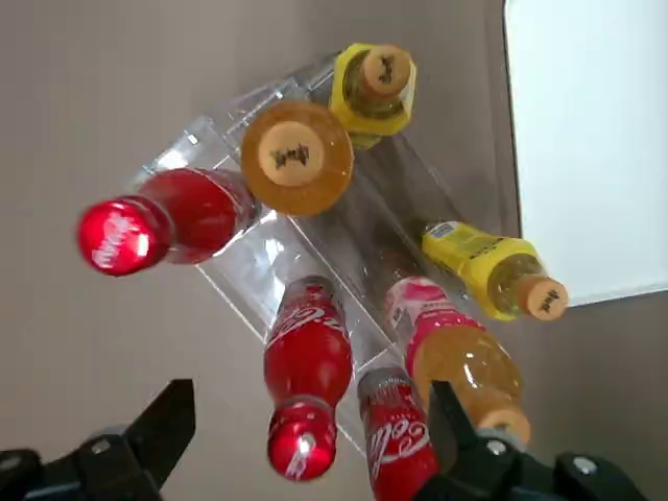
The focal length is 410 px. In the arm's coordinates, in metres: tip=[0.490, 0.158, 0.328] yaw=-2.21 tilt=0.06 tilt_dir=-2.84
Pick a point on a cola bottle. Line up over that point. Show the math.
Cola bottle: at (307, 354)
Where the gripper would land: (317, 323)
Offset right in the image ≈ -0.004 m
Offset up in the image ≈ -0.008 m
Image right, in the arm's axes = (cos(yaw), sin(yaw)) = (cos(-2.21), sin(-2.21)) = (-0.597, -0.803)
Image up, in the arm's axes = (-sin(yaw), cos(yaw)) = (0.803, -0.597)
Move = offset right × image right + offset up × image up = -0.004 × (-0.597, -0.803) + (-0.008) × (0.803, -0.597) = (-0.004, 0.008) m
Goal = tip + move = (0.490, 0.158) + (-0.004, 0.008) = (0.486, 0.166) m
Length of the move = √((-0.004)² + 0.008²) = 0.009 m
Lined up to begin with (within 0.02 m)? 0.009 < 0.02, so yes
